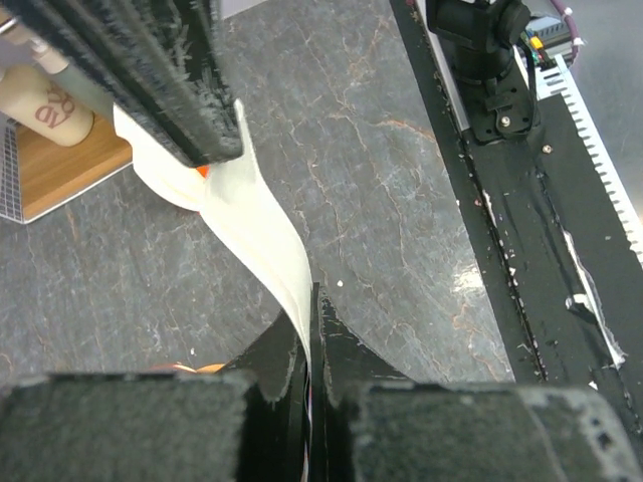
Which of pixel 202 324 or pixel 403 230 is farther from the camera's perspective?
pixel 202 324

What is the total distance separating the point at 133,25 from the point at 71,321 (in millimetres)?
641

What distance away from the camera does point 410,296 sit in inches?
18.63

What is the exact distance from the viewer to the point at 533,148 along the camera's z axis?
473mm

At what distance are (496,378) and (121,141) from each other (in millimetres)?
610

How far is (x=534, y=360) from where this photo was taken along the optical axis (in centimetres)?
42.4

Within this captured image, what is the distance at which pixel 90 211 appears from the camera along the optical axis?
65.6 cm

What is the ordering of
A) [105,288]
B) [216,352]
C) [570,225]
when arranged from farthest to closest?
[105,288]
[216,352]
[570,225]

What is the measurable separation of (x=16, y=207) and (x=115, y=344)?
0.310 metres

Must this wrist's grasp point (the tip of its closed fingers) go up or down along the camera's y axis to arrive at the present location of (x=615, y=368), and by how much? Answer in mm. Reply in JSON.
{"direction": "down", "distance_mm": 98}

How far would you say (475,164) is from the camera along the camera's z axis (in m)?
0.492

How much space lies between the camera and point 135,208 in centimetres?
63.0

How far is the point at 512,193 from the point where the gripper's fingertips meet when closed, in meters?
0.389

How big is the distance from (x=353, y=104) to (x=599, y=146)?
11.19 inches

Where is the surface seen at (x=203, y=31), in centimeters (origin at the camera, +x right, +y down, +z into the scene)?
(-2.6, -4.6, 9.4)

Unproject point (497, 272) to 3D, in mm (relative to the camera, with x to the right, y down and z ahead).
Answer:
(189, 34, 466)

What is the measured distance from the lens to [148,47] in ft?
0.253

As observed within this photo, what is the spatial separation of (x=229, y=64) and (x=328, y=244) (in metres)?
0.335

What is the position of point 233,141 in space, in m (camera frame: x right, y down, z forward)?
(-0.020, -0.023, 0.100)

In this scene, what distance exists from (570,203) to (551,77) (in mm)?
155

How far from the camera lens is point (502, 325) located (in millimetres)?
446

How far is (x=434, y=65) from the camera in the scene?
21.97 inches

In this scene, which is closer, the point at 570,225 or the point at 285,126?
the point at 570,225

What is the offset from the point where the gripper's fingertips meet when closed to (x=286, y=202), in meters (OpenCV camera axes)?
(-0.041, -0.068, 0.404)

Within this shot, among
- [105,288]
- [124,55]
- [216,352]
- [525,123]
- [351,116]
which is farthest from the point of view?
[105,288]

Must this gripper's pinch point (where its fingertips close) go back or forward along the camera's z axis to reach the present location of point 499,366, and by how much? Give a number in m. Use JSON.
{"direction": "forward", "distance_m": 0.277}

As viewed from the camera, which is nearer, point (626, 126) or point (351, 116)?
point (626, 126)
